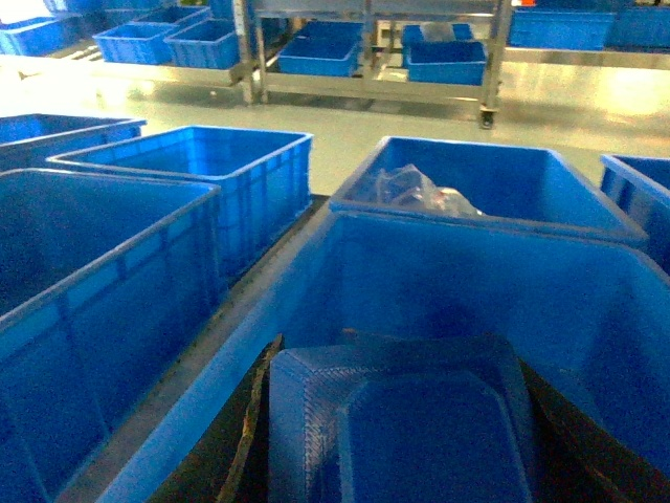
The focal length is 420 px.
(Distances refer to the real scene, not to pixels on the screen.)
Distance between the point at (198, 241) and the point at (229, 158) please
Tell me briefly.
21.3 inches
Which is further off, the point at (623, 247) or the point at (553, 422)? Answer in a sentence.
The point at (623, 247) is deeper.
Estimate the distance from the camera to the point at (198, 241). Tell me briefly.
Roughly 20.0 inches.
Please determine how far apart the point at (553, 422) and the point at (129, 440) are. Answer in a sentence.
I'd say 15.6 inches.
